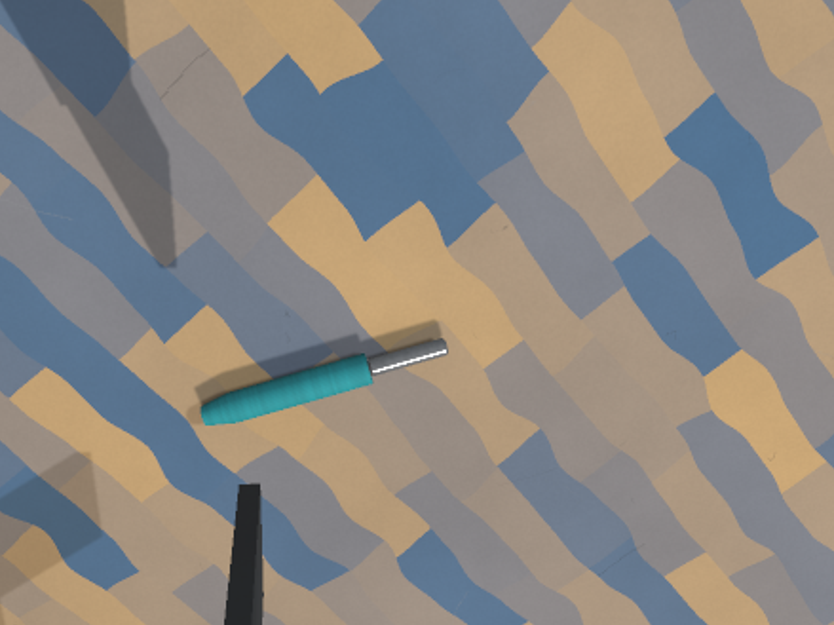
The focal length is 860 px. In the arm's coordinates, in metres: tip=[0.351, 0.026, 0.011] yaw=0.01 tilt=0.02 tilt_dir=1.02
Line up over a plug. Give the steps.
Plug: at (312, 384)
Going straight down, the gripper lands at: (155, 396)
Error right in the image: about 0.036 m
Error up in the image: about 0.006 m
Image right, in the arm's axes = (cos(yaw), sin(yaw)) = (cos(0.01), sin(0.01)) = (1.000, 0.010)
Image up, in the arm's axes = (-sin(yaw), cos(yaw)) = (-0.010, 1.000)
Move = error right * image right + error up * image up = 0.036 * (1.000, 0.010) + 0.006 * (-0.010, 1.000) = (0.036, 0.006) m
Target = tip + move = (0.351, 0.026) + (0.036, 0.006) = (0.387, 0.032) m
Length of the move = sqrt(0.036^2 + 0.006^2) = 0.036 m
Lined up before moving (within 0.02 m)? 0.036 >= 0.02, so no
